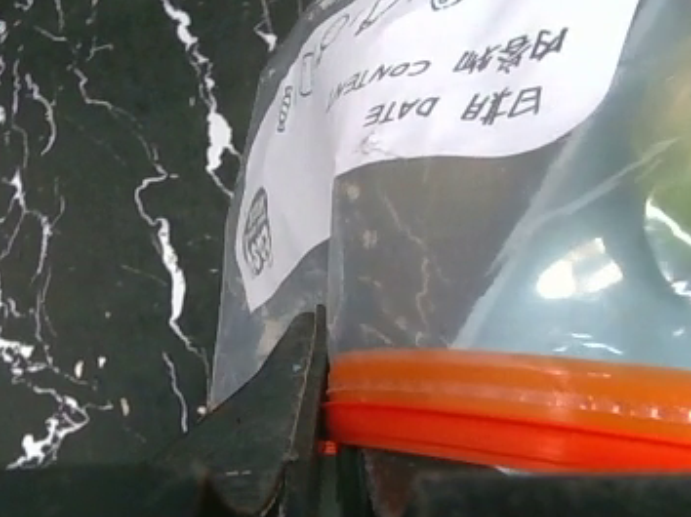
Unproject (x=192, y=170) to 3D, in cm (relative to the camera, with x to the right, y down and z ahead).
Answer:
(-7.3, -4.2, 36.2)

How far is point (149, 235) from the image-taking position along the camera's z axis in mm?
363

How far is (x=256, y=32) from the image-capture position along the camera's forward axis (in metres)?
0.360

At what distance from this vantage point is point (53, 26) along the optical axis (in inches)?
14.49

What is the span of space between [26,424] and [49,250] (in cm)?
8.4

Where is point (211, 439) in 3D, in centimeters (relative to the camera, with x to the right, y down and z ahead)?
(-1.5, 2.0, 8.6)

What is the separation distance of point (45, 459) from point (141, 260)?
0.347 feet

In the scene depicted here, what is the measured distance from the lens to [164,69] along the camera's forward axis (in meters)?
0.363

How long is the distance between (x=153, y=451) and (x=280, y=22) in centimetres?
21.1

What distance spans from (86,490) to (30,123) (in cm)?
37.2

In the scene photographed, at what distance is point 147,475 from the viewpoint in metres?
0.035

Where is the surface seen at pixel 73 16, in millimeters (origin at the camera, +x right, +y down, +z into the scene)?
(-133, -118, 367)

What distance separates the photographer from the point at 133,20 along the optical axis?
0.365 m

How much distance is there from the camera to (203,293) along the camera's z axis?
1.183ft

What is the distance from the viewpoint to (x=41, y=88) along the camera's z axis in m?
0.368

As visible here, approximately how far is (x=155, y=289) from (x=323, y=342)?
25.2 cm

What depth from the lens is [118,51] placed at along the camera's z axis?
0.365 meters

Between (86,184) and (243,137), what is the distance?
79 millimetres
